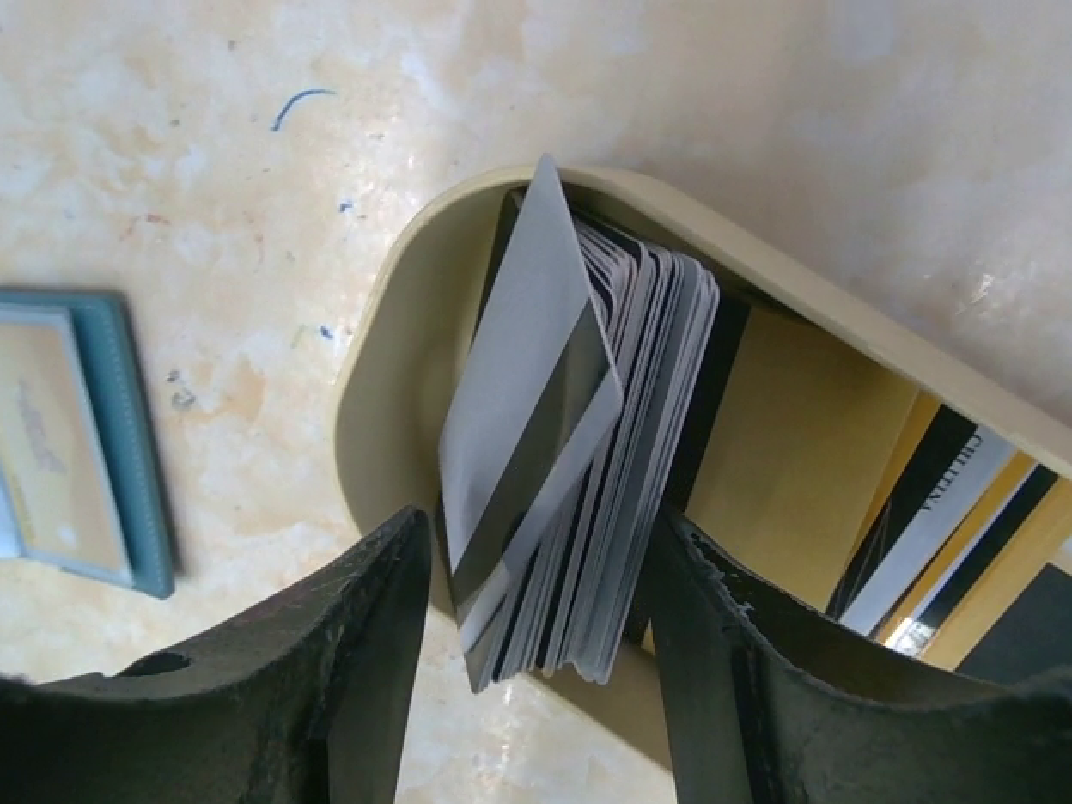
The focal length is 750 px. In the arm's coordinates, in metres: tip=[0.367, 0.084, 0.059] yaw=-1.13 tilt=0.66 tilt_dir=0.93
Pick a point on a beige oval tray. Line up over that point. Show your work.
Beige oval tray: pixel (385, 380)
Where the gripper would land: (537, 519)
Offset right in the picture ≈ -0.039 m
Offset up in the picture ≈ 0.024 m
Picture right, in the arm's axes = (cos(yaw), sin(yaw)) = (cos(-1.13), sin(-1.13)) = (0.427, -0.904)
Picture up, in the arm's axes = (-sin(yaw), cos(yaw)) = (0.904, 0.427)
Move = offset right · picture right + offset up · picture up = -0.039 · (0.427, -0.904) + 0.024 · (0.904, 0.427) = (0.005, 0.046) m
New position = tip + move = (0.367, 0.084) + (0.005, 0.046) = (0.372, 0.130) m
Length of the move = √(0.005² + 0.046²) = 0.046 m
Lined up to begin with (within 0.02 m)? 0.046 ≥ 0.02, so no
